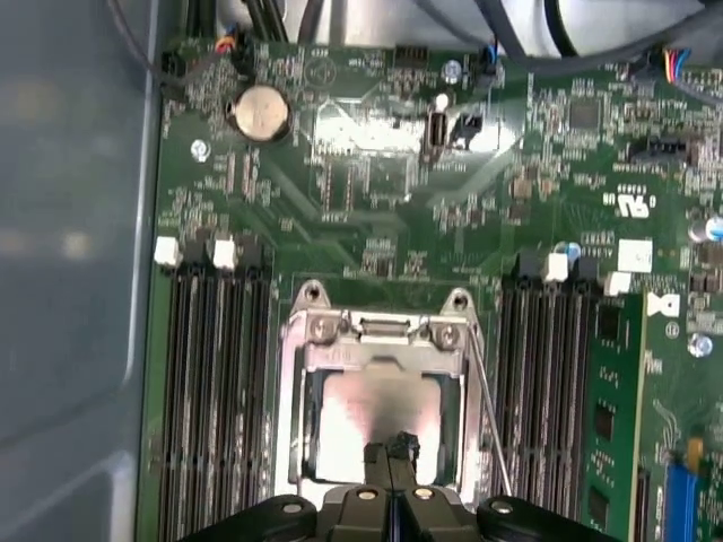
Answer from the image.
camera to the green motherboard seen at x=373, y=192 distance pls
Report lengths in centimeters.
around 17.2 centimeters

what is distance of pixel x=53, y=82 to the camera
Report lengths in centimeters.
around 11.9 centimeters

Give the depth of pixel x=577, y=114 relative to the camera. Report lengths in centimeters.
around 17.2 centimeters

